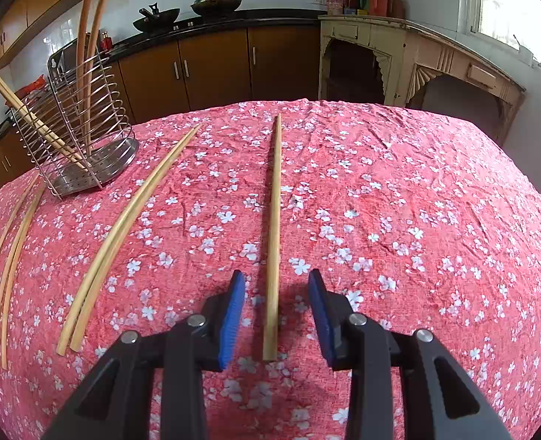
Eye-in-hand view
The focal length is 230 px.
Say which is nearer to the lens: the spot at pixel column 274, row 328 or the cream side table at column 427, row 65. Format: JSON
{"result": "spot at pixel column 274, row 328"}
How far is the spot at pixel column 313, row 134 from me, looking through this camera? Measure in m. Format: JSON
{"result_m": 0.232}
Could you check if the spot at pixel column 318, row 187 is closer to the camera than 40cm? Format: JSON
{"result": true}
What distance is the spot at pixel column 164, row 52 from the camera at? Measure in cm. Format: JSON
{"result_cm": 88.0}
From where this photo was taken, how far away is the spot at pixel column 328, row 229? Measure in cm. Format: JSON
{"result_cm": 15.0}
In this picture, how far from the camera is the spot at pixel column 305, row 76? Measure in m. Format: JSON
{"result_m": 1.134}
